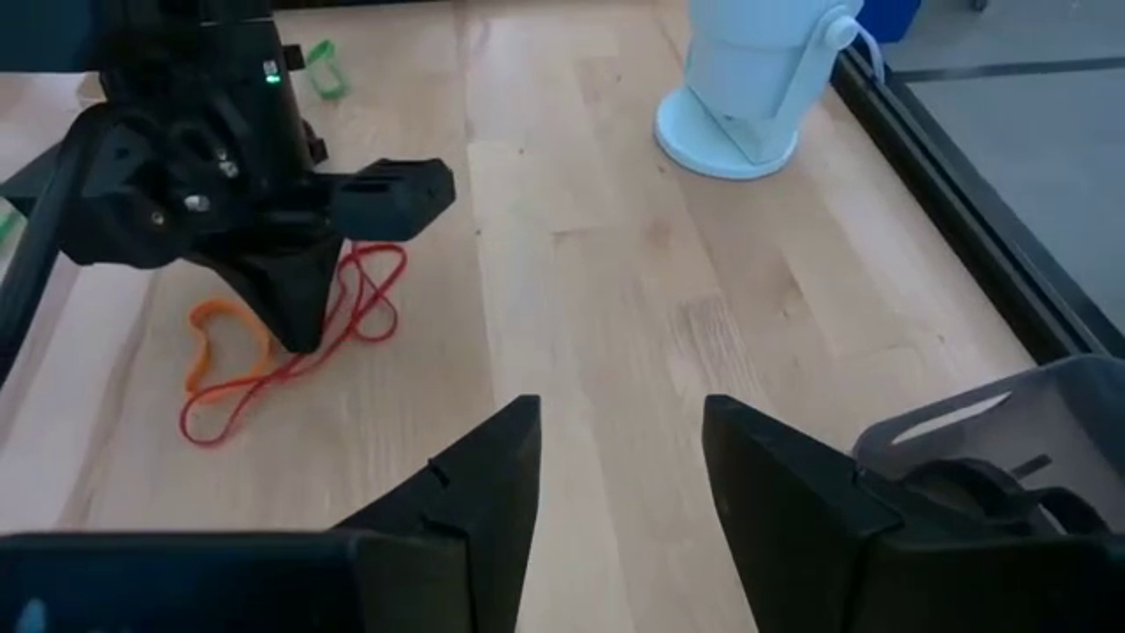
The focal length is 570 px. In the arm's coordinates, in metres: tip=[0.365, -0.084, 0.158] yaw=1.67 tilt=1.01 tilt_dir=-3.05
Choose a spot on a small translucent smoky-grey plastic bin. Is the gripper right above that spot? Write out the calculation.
Small translucent smoky-grey plastic bin: pixel (1037, 422)
Where the gripper would land: (585, 599)
Offset right in the image ≈ 0.200 m
Offset up in the image ≈ 0.063 m
Image right, in the arm's axes = (cos(yaw), sin(yaw)) = (cos(1.67), sin(1.67)) = (-0.099, 0.995)
Image up, in the arm's axes = (-sin(yaw), cos(yaw)) = (-0.995, -0.099)
Move = offset right × image right + offset up × image up = 0.200 × (-0.099, 0.995) + 0.063 × (-0.995, -0.099) = (-0.082, 0.193) m
Target = tip + move = (0.365, -0.084) + (-0.082, 0.193) = (0.283, 0.109) m
Length of the move = √((-0.082)² + 0.193²) = 0.210 m
Lined up (within 0.02 m)? 0.210 ≥ 0.02, so no
